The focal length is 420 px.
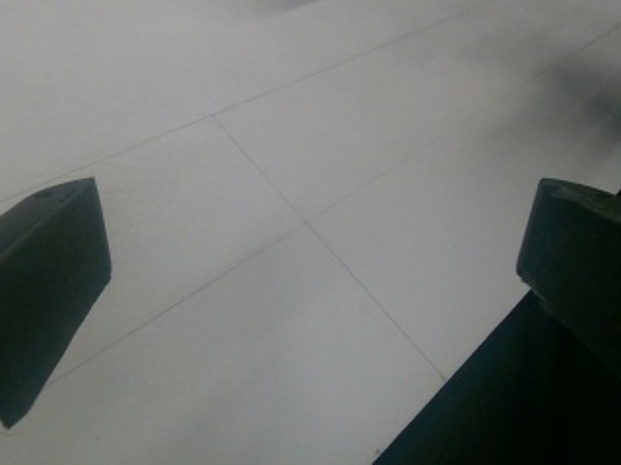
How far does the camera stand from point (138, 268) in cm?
19.8

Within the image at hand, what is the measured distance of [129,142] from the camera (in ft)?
0.766

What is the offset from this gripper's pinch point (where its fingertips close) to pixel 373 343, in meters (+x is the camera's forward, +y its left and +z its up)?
(0.102, -0.032, -0.060)

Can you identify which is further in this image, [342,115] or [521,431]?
[342,115]

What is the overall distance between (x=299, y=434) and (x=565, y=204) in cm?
14.5

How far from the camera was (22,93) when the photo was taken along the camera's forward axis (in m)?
0.232

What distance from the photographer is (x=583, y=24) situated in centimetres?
44.6

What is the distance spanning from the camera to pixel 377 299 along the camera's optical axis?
0.733ft

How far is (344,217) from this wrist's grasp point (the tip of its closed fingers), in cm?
13.9

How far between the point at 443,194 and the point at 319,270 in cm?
10.5

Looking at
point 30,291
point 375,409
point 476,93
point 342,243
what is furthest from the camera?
point 476,93

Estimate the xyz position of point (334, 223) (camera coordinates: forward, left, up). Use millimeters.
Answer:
(241, -13, 5)

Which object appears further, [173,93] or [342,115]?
[342,115]

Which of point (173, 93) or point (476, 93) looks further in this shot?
point (476, 93)

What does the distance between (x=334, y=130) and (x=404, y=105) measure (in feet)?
0.215

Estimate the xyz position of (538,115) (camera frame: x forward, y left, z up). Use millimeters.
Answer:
(346, -182, 94)

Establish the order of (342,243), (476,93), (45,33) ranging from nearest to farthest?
(342,243) < (45,33) < (476,93)

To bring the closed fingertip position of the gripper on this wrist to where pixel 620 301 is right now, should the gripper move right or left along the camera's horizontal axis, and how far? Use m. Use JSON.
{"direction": "right", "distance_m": 0.052}

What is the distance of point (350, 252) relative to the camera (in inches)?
9.21

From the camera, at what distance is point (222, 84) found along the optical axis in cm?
27.6

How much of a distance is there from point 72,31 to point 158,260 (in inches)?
7.01

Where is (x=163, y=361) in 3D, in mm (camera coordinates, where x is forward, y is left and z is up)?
(180, 64, -56)

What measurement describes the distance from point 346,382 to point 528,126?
0.255m

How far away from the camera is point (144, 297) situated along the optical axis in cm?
19.2

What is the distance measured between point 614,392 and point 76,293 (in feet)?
0.881

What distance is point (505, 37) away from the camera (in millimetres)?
395

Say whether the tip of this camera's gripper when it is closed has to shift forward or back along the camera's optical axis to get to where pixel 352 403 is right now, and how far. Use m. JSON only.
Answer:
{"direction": "forward", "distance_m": 0.085}
